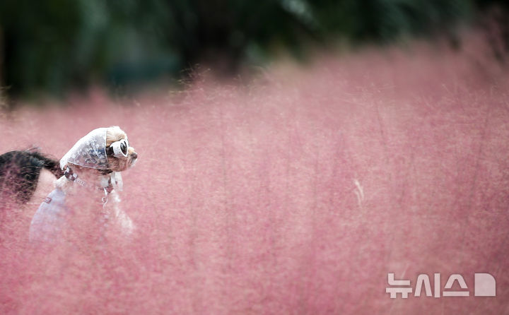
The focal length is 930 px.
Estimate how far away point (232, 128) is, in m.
1.883
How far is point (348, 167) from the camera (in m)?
1.725
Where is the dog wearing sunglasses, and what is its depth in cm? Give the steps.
Location: (88, 186)
Opposite edges: (45, 241), (126, 135)
Apparent span = sqrt((126 - 45)**2 + (241 - 135)**2) = 133 px
Physical span ~ 26.0 cm
Depth = focal length * physical span / apparent span = 930 * 26.0 / 133 = 181.8 cm
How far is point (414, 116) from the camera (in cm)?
185.9
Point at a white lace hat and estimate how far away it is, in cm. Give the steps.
Location: (88, 151)
Opposite edges: (61, 168), (105, 140)
Apparent span = sqrt((105 - 61)**2 + (168 - 140)**2) = 52 px
Physical span ~ 10.4 cm
Depth = focal length * physical span / apparent span = 930 * 10.4 / 52 = 186.0 cm
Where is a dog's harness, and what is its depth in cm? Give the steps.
Location: (88, 186)
Opposite edges: (63, 173), (112, 191)
Apparent span = sqrt((112 - 63)**2 + (191 - 173)**2) = 52 px
Physical span ~ 10.1 cm
Depth = focal length * physical span / apparent span = 930 * 10.1 / 52 = 180.6 cm
